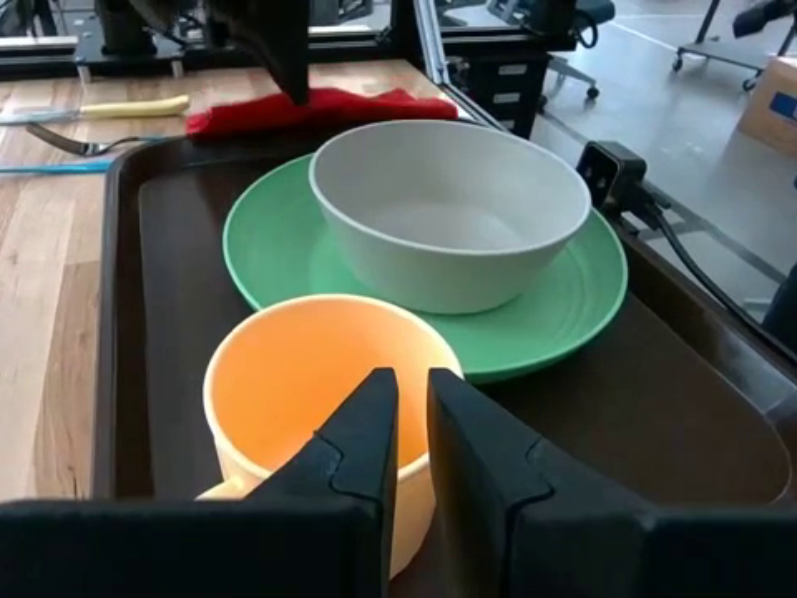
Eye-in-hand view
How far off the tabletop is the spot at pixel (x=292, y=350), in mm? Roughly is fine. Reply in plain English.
The spot at pixel (x=292, y=350) is 77 millimeters above the tabletop.
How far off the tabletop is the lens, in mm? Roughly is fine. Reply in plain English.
The lens's height over the tabletop is 231 millimeters.
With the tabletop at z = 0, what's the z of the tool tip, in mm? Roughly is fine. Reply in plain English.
To bring its tips level with the tabletop, the hand must descend 146 millimeters.
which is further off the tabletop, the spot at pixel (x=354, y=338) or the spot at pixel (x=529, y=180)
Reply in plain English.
Of the spot at pixel (x=354, y=338) and the spot at pixel (x=529, y=180), the spot at pixel (x=354, y=338) is higher.
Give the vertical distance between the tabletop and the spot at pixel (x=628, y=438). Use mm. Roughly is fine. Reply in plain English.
Measured up from the tabletop, the spot at pixel (x=628, y=438) is at 0 millimeters.
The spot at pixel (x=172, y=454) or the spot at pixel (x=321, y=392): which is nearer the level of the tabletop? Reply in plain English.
The one that's lower is the spot at pixel (x=172, y=454).
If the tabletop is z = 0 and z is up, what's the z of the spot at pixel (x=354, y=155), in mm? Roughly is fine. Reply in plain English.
Measured up from the tabletop, the spot at pixel (x=354, y=155) is at 63 millimeters.
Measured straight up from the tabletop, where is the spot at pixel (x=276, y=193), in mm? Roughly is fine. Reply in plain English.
Measured up from the tabletop, the spot at pixel (x=276, y=193) is at 35 millimeters.
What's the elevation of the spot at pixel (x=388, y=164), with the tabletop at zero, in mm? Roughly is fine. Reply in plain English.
The spot at pixel (x=388, y=164) is 51 millimeters above the tabletop.
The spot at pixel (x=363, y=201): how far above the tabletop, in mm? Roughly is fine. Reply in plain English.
Relative to the tabletop, the height of the spot at pixel (x=363, y=201) is 30 millimeters.
